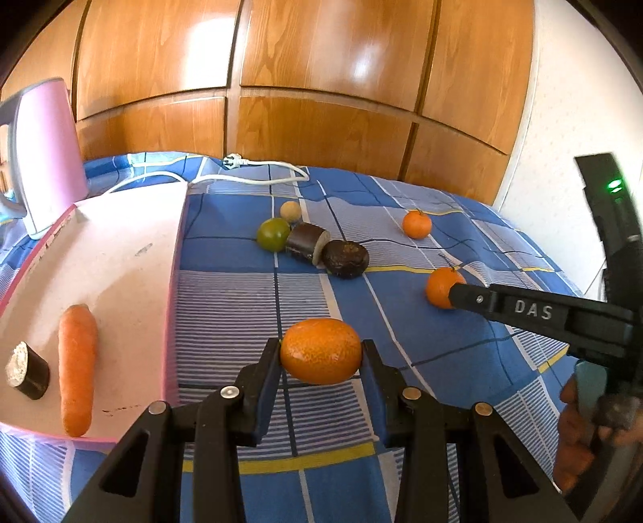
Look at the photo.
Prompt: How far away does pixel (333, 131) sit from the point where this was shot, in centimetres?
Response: 43.3 cm

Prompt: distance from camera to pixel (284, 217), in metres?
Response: 0.277 m

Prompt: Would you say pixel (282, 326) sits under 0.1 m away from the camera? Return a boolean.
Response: false

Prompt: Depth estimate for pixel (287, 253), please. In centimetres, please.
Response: 23.0 cm

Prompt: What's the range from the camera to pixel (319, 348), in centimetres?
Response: 10.4 cm

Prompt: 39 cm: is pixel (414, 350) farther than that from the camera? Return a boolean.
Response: false

